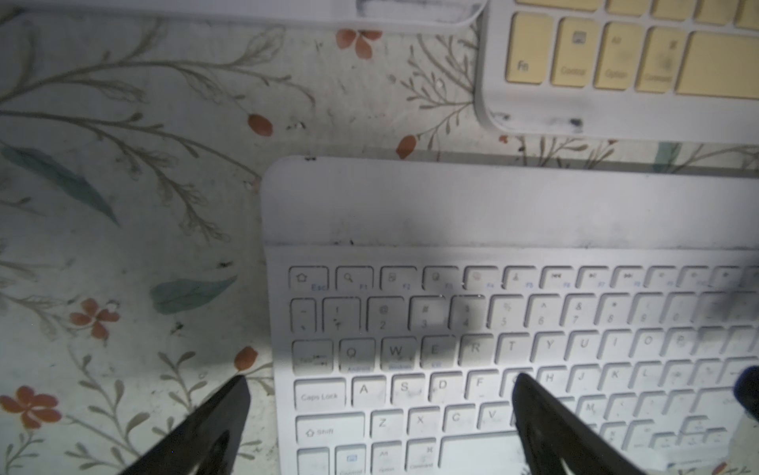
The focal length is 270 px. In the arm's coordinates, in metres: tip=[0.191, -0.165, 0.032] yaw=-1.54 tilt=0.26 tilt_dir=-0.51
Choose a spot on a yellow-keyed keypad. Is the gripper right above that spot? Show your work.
Yellow-keyed keypad: at (640, 61)
Spot straight below the gripper: (375, 367)
Offset right in the picture ≈ 0.096 m
Offset up in the picture ≈ 0.105 m
Picture right, in the arm's axes = (cos(yaw), sin(yaw)) = (cos(-1.54), sin(-1.54)) = (0.031, -1.000)
Picture up, in the arm's axes = (-sin(yaw), cos(yaw)) = (1.000, 0.031)
Move = offset right × picture right + offset up × picture up = 0.096 × (0.031, -1.000) + 0.105 × (1.000, 0.031) = (0.108, -0.093) m
Goal = tip + move = (0.191, -0.165) + (0.108, -0.093) = (0.299, -0.258) m
Distance to move = √(0.108² + (-0.093)²) = 0.143 m
Lined up (within 0.02 m)? 0.143 ≥ 0.02, so no
